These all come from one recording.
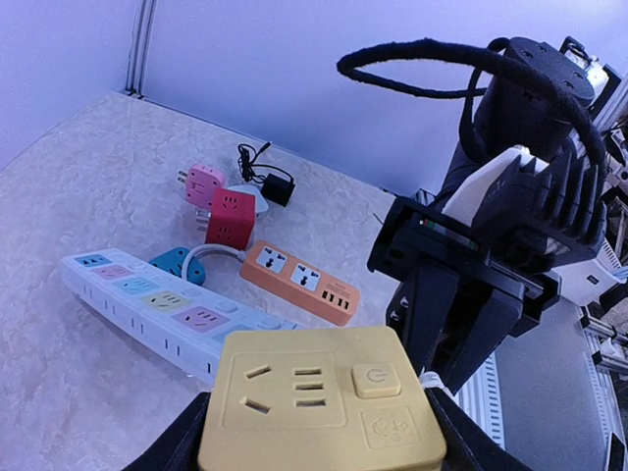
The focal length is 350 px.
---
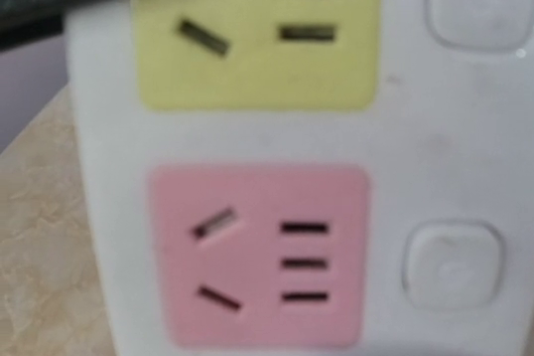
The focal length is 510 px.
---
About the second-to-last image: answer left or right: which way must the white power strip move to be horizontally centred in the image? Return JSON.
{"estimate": "right"}
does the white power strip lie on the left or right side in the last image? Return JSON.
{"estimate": "right"}
